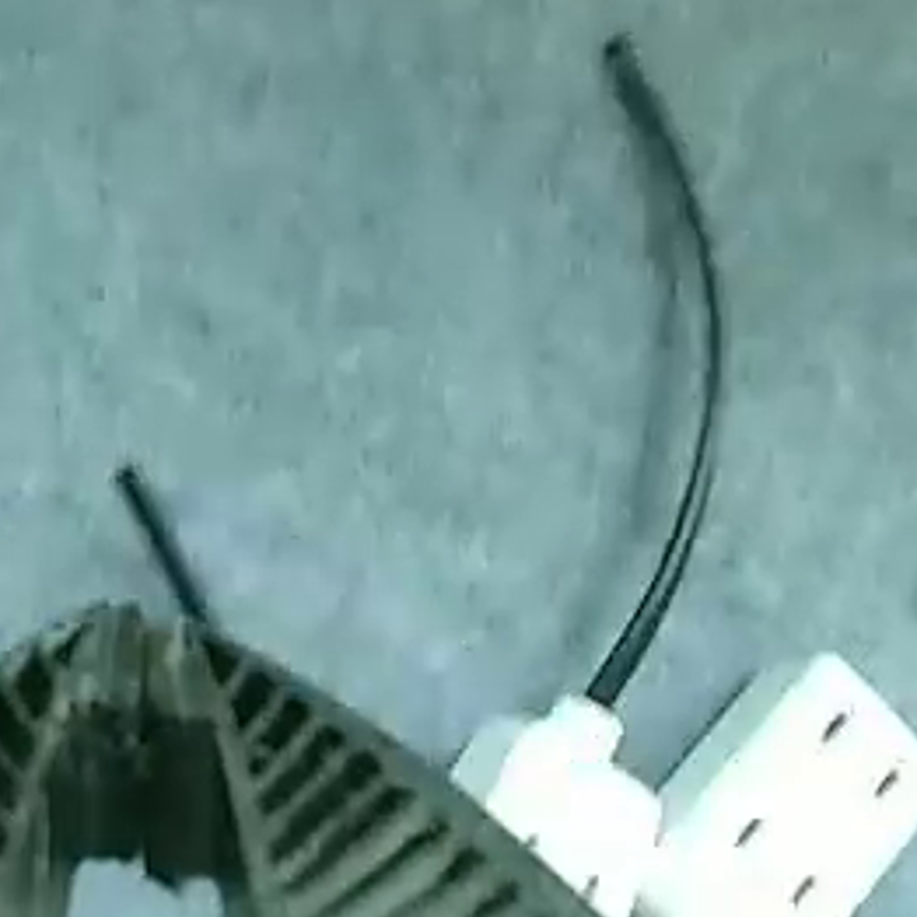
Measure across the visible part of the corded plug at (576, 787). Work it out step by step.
Physical span ≈ 3.2 cm
Opposite edges: (501, 717), (650, 855)
Span in pixels = √((650 - 501)² + (855 - 717)²) = 203 px
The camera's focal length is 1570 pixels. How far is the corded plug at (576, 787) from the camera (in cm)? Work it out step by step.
Distance = focal length × physical span / span in pixels = 1570 × 3.2 / 203 = 24.7 cm
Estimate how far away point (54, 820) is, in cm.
10.3
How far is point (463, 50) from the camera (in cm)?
31.8
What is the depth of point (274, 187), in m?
0.298
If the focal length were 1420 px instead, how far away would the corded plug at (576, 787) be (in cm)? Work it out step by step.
Distance = focal length × physical span / span in pixels = 1420 × 3.2 / 203 = 22.4 cm
